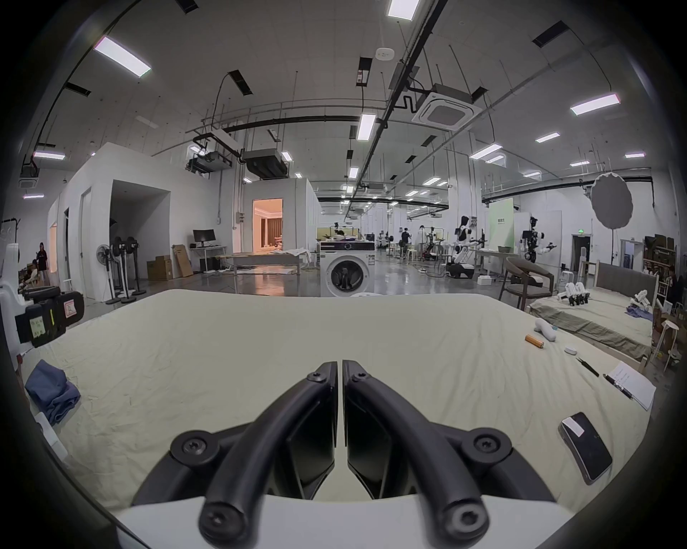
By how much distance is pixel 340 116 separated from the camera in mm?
3777

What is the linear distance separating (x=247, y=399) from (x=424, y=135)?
927.9 cm

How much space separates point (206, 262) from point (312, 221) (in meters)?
4.141

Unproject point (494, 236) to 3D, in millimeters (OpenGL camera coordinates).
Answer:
(4208, 1092, -4620)

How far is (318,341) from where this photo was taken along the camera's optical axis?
57.6cm

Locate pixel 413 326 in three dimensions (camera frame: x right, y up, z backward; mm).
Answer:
(240, -178, -664)

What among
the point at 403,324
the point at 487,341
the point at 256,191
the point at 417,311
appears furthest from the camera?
the point at 256,191

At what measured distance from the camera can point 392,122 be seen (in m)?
5.920

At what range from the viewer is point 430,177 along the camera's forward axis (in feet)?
25.798

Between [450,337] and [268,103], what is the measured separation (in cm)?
721.2

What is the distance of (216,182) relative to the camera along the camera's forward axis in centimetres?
563.2

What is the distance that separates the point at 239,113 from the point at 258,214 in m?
3.778

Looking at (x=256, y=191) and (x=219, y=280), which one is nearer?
(x=219, y=280)

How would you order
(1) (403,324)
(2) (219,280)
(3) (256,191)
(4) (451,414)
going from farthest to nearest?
1. (3) (256,191)
2. (2) (219,280)
3. (1) (403,324)
4. (4) (451,414)

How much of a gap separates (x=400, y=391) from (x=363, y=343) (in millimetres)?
217

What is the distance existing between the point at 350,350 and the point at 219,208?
7213mm

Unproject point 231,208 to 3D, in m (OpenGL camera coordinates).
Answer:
(-3.745, 2.212, -5.909)

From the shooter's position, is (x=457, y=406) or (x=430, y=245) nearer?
(x=457, y=406)

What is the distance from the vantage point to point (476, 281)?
4.256m

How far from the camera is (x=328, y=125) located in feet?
20.909

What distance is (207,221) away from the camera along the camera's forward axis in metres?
5.594

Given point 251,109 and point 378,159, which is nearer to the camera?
point 251,109

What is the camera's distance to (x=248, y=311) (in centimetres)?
79.8
